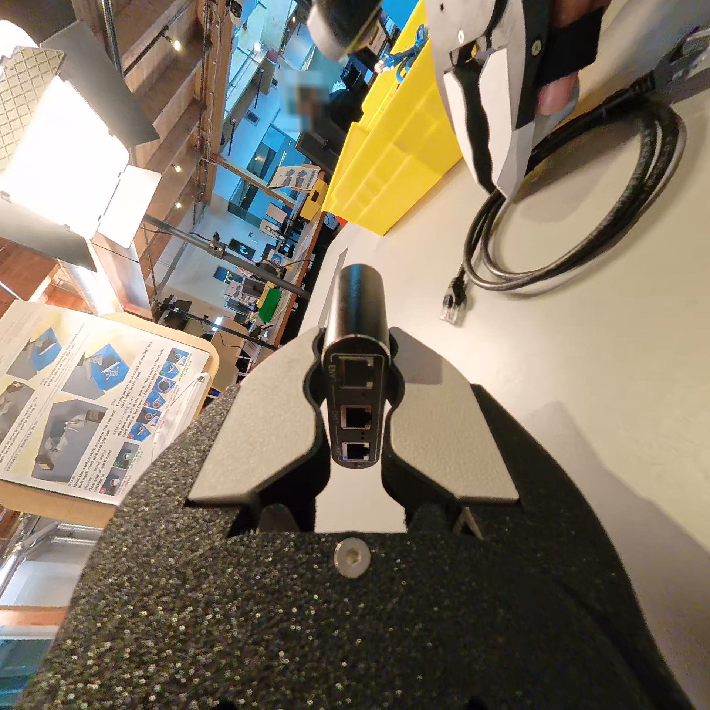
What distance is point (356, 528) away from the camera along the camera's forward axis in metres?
0.251

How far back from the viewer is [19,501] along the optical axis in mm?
456

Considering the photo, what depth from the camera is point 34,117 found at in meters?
0.375

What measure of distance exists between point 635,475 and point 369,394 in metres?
0.110

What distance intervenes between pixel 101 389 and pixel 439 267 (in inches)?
22.96

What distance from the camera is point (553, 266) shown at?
17.3 centimetres

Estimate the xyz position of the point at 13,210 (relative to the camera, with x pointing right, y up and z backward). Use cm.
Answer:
(-51.8, 21.9, -45.1)

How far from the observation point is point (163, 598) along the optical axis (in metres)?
0.045

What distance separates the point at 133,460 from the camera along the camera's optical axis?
1.650ft

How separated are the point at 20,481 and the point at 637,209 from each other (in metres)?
0.773

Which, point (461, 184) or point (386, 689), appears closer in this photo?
point (386, 689)

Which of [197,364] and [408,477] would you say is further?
[197,364]

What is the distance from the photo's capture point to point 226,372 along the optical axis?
188.8 cm

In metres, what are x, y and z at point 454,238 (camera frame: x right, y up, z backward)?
(0.098, 0.115, -0.295)

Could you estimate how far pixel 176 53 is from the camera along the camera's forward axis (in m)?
4.875

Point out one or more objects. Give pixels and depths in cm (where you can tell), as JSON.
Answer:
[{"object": "bright lamp panel", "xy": [57, 154], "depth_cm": 49.5}, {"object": "coiled black ethernet cord", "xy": [584, 252]}, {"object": "printed instruction sheet", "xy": [88, 403], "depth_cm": 50.4}, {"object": "small black switch", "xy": [357, 307], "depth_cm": 10.1}]

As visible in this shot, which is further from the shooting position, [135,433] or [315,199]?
[315,199]

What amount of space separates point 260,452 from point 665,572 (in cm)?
14.0
